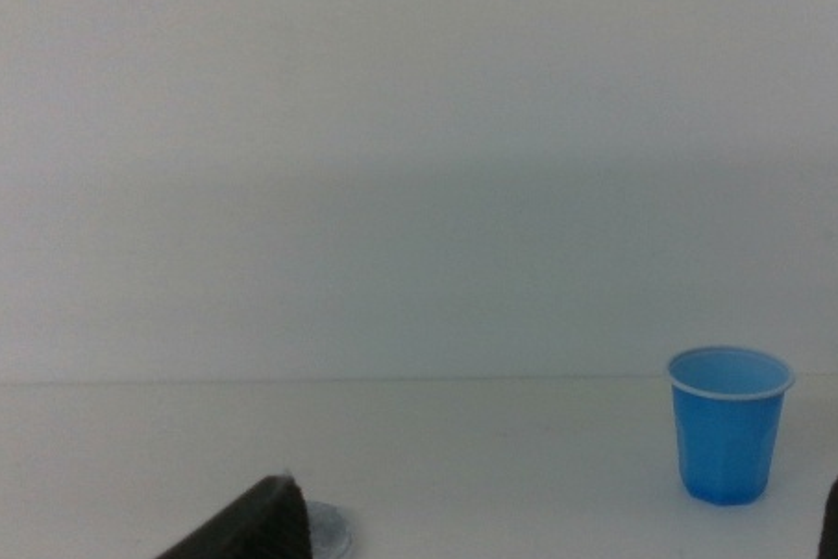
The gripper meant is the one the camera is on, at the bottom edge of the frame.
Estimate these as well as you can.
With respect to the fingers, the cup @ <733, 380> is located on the right.
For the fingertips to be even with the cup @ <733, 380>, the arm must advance 35.7 centimeters.
